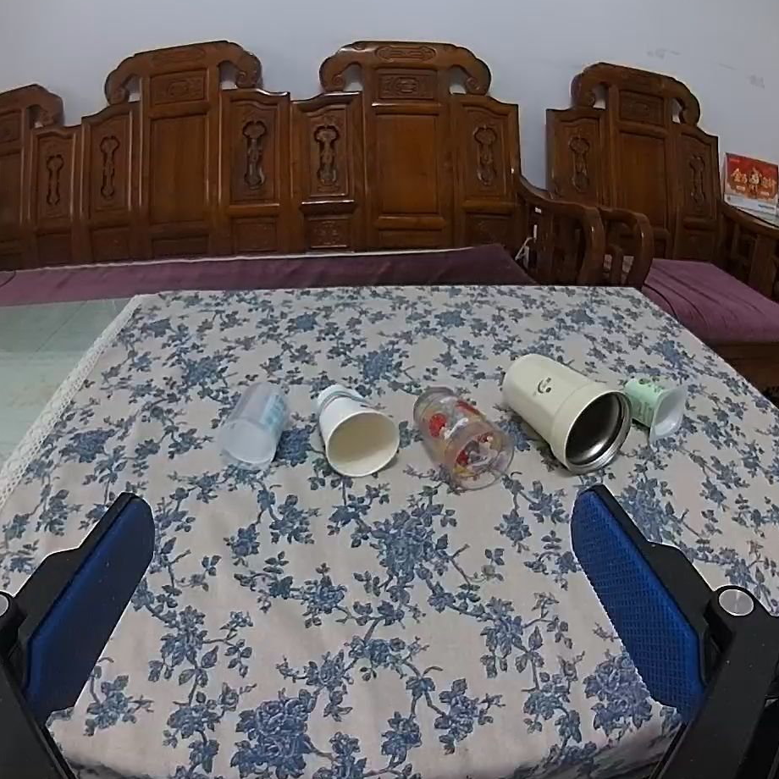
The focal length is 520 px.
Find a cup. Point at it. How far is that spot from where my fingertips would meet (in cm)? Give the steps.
Where the fingertips would meet: at (363, 483), depth ≈ 13.1 cm
Cup: at (357, 435), depth ≈ 48.0 cm
Forward = object depth - fingertip depth = 48.0 - 13.1 = 34.9 cm
Right of the fingertips ≈ -0.6 cm
Down from the fingertips ≈ 4.7 cm
Total distance = √(forward² + right² + down²) = √(34.9² + (-0.6)² + 4.7²) = 35.2 cm
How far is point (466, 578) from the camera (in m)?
0.38
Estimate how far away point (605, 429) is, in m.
0.51
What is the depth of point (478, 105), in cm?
146.3
